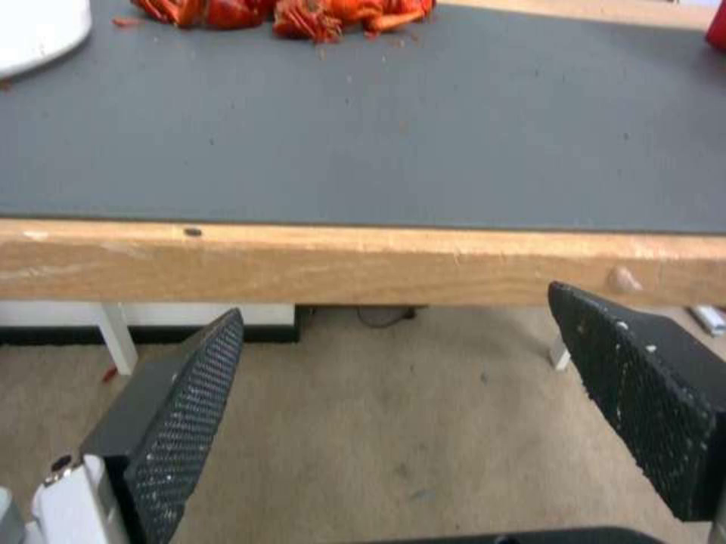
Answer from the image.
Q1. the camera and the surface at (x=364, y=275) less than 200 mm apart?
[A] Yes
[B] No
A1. [A] Yes

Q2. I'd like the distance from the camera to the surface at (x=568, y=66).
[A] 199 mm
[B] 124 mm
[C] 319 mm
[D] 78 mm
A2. [C] 319 mm

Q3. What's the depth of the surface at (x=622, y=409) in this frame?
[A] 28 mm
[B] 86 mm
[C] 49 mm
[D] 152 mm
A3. [B] 86 mm

